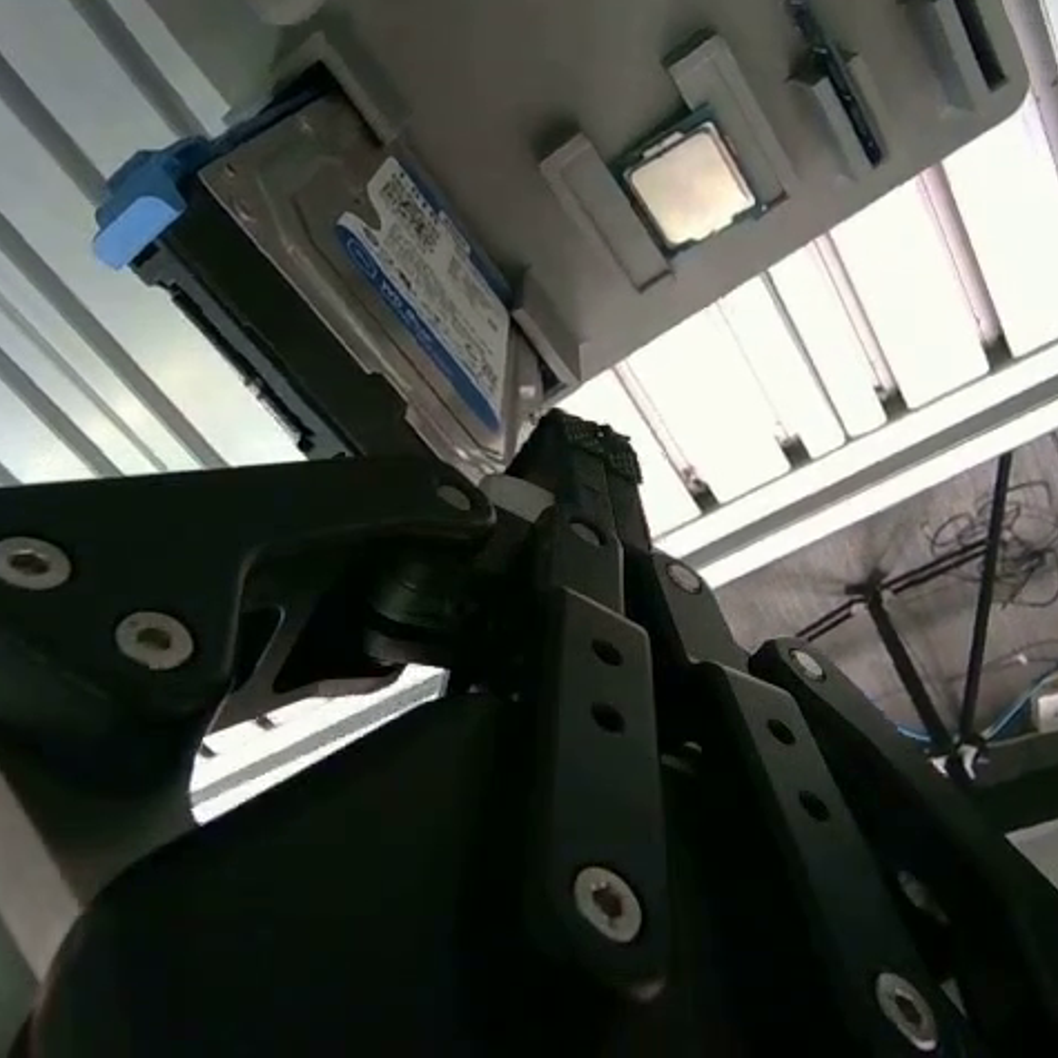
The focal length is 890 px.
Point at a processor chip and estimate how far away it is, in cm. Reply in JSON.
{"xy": [689, 188], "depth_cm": 27.7}
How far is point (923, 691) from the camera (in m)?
1.207
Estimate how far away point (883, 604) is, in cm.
136.5
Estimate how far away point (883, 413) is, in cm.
33.8
